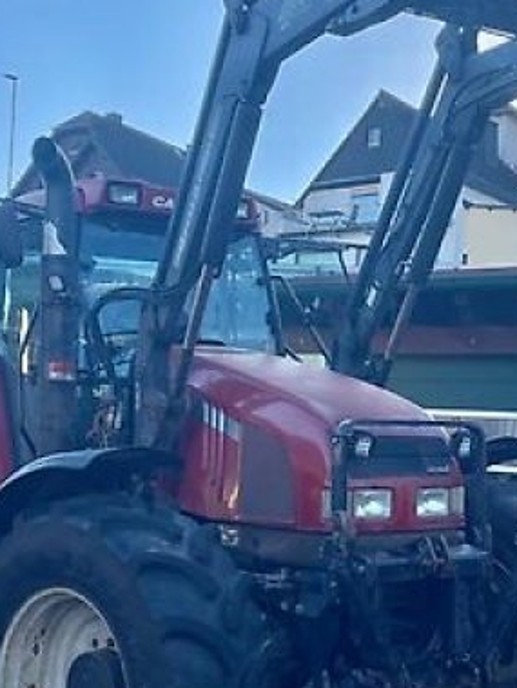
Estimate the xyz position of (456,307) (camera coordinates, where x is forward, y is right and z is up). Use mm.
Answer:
(11836, 1769, 324)

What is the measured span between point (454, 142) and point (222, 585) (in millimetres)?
2908

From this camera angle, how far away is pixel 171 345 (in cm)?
557

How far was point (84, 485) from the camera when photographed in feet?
17.3

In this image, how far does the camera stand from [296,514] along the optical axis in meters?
5.13

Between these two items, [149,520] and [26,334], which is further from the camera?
[26,334]

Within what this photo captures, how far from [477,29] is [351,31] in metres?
0.71

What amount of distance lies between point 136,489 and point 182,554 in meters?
0.71

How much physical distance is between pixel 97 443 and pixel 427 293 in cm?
644

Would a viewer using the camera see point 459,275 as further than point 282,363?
Yes

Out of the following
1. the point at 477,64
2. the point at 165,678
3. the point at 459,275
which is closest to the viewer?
the point at 165,678

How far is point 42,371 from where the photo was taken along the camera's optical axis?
611cm

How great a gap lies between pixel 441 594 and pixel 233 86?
2258 mm

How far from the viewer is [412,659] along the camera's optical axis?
202 inches

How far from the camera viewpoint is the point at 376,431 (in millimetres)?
5264

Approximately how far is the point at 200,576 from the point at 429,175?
9.20ft

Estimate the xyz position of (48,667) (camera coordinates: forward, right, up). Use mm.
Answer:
(5181, -818, -1257)

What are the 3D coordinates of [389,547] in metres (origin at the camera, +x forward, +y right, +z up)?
(5.17, 0.51, -0.79)

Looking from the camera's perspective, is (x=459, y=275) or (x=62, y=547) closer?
(x=62, y=547)

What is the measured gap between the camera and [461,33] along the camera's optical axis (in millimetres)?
6348

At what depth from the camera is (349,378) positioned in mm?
6230

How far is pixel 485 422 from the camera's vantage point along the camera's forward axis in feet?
39.8

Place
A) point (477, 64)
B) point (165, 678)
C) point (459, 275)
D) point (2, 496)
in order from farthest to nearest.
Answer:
point (459, 275) → point (477, 64) → point (2, 496) → point (165, 678)
